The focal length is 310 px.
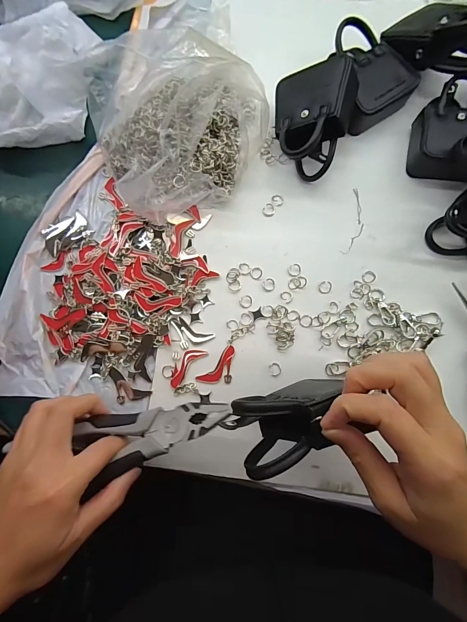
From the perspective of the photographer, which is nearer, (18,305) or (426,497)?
(426,497)

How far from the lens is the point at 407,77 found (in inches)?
12.53

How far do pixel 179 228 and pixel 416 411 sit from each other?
26.4 cm

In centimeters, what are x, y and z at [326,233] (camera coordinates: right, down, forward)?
(9.9, -8.2, 33.1)

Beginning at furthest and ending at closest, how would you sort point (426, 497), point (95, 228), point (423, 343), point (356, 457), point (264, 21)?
point (264, 21) > point (95, 228) > point (423, 343) > point (356, 457) > point (426, 497)

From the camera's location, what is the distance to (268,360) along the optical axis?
308 millimetres

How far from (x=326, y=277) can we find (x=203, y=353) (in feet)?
0.48

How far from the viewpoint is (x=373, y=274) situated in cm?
31.9

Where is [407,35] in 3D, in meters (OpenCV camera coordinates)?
(0.176, -0.279, 0.317)

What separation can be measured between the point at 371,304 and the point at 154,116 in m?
0.29

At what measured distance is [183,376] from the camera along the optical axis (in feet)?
1.01

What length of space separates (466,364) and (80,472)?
354 mm

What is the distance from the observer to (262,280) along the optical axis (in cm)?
32.2

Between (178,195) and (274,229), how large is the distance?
0.10m

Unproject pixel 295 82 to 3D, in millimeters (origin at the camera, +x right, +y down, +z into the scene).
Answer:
(63, -231, 316)

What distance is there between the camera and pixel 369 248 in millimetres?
326

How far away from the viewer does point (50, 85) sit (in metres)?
0.33

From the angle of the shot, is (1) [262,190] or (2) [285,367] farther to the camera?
(1) [262,190]

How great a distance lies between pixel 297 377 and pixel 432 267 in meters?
0.18

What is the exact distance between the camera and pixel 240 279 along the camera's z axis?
323 millimetres

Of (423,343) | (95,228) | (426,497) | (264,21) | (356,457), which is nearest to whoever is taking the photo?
(426,497)

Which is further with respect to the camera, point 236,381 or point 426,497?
point 236,381

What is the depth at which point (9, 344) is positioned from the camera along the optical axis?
0.32 meters
